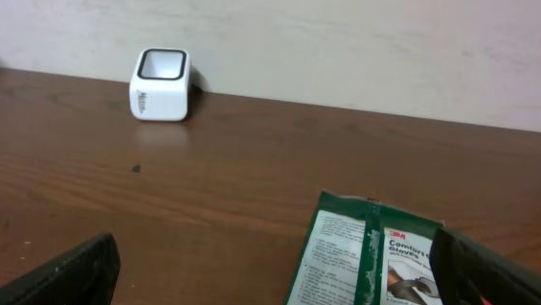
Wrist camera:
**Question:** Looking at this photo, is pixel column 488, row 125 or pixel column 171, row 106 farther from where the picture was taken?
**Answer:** pixel column 488, row 125

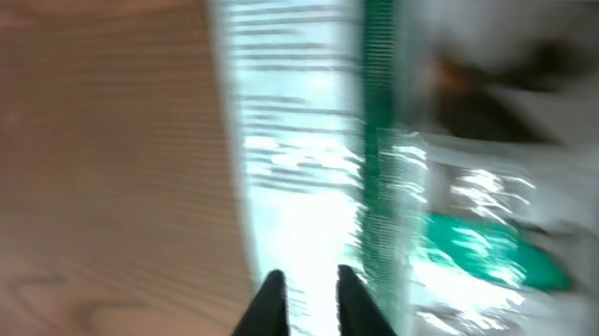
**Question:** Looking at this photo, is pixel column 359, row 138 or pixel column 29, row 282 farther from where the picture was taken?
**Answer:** pixel column 29, row 282

